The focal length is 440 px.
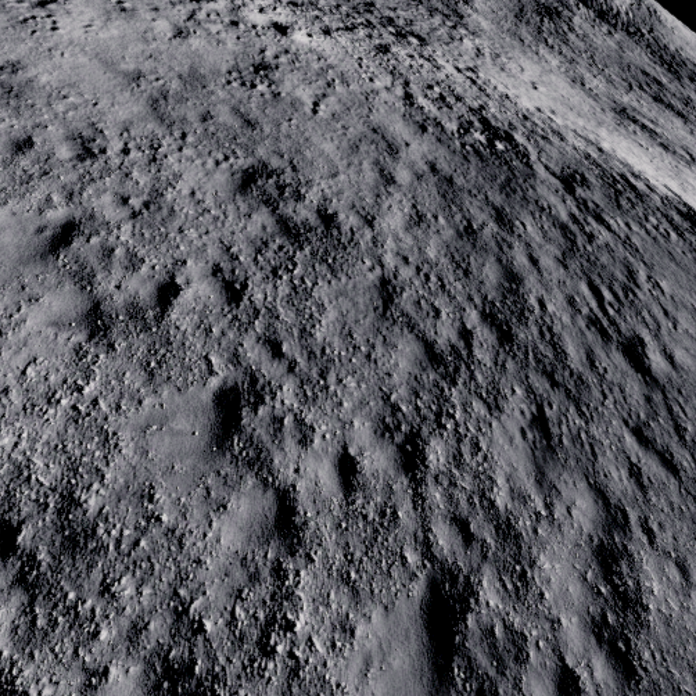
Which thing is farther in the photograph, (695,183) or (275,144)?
(695,183)

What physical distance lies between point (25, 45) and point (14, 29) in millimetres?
655

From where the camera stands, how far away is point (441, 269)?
10.4m

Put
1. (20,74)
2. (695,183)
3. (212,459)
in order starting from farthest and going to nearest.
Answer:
(695,183)
(20,74)
(212,459)

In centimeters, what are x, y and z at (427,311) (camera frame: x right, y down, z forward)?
(170, -78, 934)

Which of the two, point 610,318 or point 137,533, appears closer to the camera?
point 137,533

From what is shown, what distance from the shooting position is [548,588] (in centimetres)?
663

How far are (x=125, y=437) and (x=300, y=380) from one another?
2.63m

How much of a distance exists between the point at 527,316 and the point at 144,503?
28.3 ft

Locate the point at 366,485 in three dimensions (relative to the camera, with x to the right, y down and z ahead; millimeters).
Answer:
(292, 2068, 6695)

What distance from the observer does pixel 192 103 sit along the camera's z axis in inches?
438

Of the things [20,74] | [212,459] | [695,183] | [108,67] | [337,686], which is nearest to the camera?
[337,686]

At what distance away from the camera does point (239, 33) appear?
48.6 ft

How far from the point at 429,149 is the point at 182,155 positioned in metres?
7.96

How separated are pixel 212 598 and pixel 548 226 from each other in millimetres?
12994

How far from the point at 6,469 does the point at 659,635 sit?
367 inches

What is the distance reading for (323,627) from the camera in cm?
550

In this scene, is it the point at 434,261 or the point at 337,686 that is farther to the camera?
the point at 434,261

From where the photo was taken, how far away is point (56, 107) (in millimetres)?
9193

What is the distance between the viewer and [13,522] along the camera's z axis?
5.14 metres

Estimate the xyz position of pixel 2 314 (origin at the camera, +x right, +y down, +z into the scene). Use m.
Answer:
(-4.85, -0.48, 6.38)

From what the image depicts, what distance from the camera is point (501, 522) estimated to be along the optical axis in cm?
701

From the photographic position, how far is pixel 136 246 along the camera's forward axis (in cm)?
786
